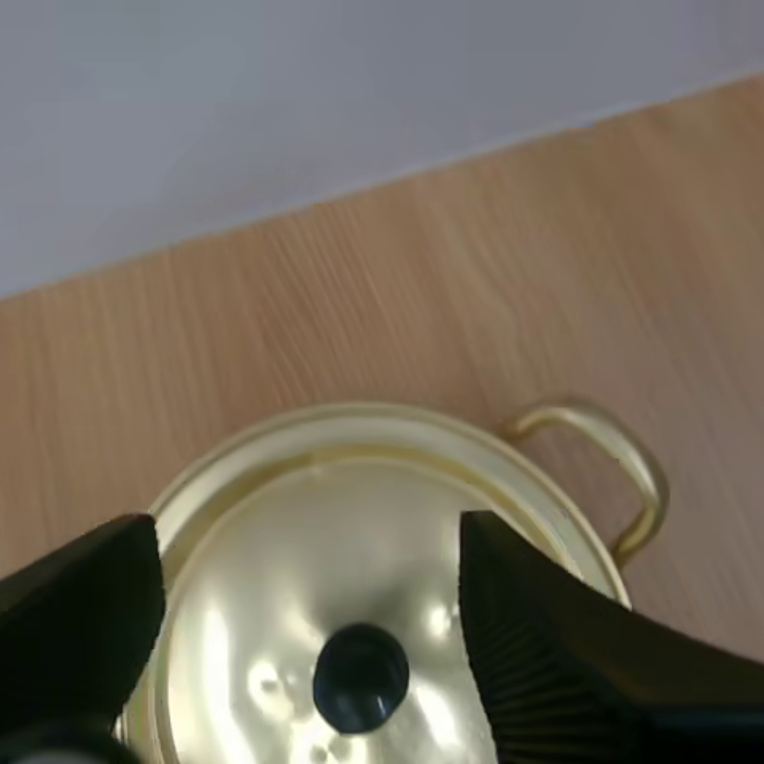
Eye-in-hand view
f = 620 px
Measure the width of the black knob at (362, 677) from the image. Reply in plain English.
Probably around 0.028 m.
How far is the black knob at (362, 677) from where the picture was taken? Reply in plain English.
That's 0.160 m.
